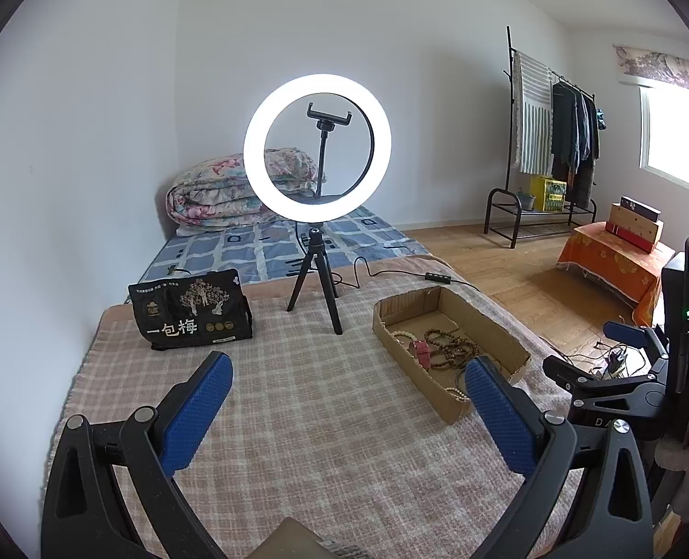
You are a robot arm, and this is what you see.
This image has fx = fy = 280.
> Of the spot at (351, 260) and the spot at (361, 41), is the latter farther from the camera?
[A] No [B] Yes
B
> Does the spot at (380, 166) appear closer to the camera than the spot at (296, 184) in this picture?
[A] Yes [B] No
A
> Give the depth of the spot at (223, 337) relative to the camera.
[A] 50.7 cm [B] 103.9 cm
A
